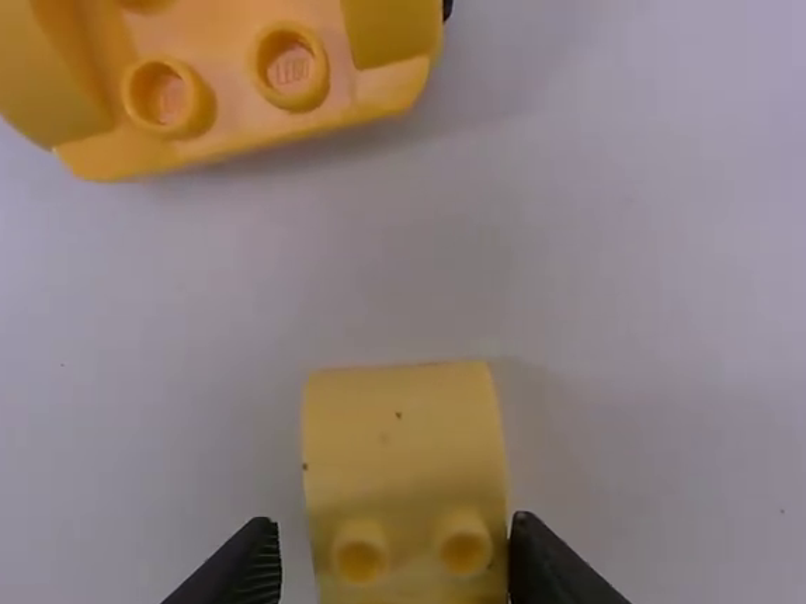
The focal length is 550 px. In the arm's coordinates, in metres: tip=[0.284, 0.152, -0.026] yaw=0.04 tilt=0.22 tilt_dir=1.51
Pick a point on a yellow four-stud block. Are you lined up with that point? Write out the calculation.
Yellow four-stud block: at (405, 471)
Spot straight below the gripper: (393, 545)
Gap right in the image ~ 0.002 m
Gap up in the image ~ 0.017 m
Image right, in the arm's axes = (cos(yaw), sin(yaw)) = (cos(0.04), sin(0.04)) = (0.999, 0.040)
Image up, in the arm's axes = (-sin(yaw), cos(yaw)) = (-0.040, 0.999)
Move = gap right * image right + gap up * image up = 0.002 * (0.999, 0.040) + 0.017 * (-0.040, 0.999) = (0.001, 0.017) m
New position = tip + move = (0.284, 0.152) + (0.001, 0.017) = (0.285, 0.169) m
Length of the move = sqrt(0.001**2 + 0.017**2) = 0.017 m
Lined up (within 0.02 m)? 0.017 < 0.02, so yes
